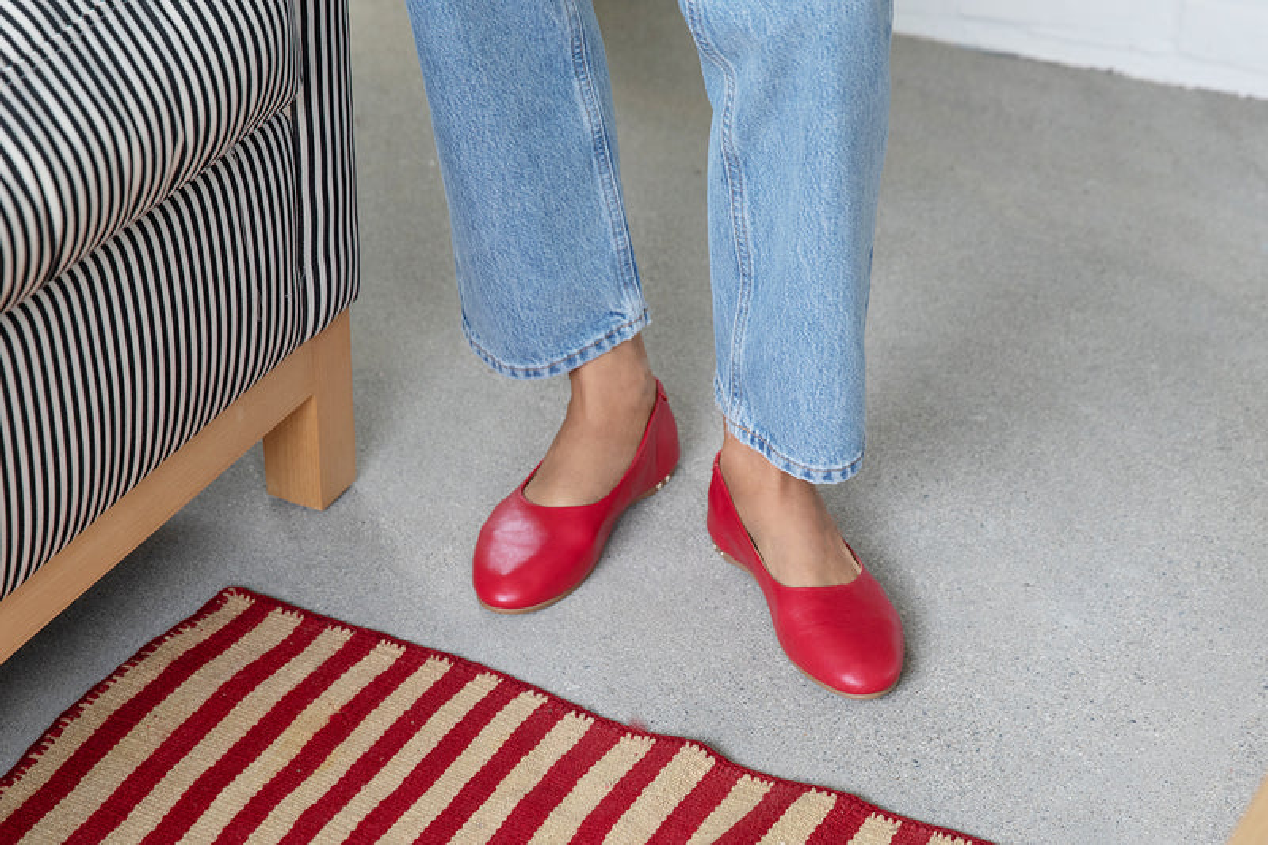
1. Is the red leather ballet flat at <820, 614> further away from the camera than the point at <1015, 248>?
No.
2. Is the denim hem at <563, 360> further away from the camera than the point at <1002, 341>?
No.
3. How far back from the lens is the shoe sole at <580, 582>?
1.73m.
